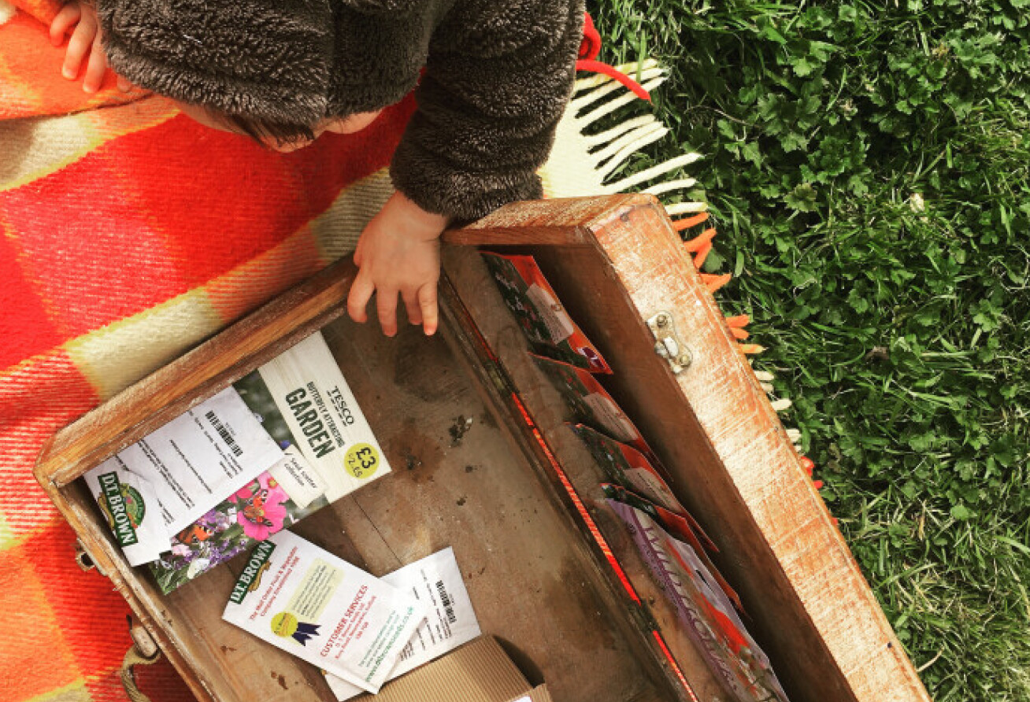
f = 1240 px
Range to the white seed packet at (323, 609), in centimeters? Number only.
89.9

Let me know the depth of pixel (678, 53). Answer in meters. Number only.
0.994

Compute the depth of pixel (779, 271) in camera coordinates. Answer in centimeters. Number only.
101.5

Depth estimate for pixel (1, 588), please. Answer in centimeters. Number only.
83.7

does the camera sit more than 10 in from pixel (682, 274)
yes

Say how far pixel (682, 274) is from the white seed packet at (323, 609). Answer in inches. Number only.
16.1

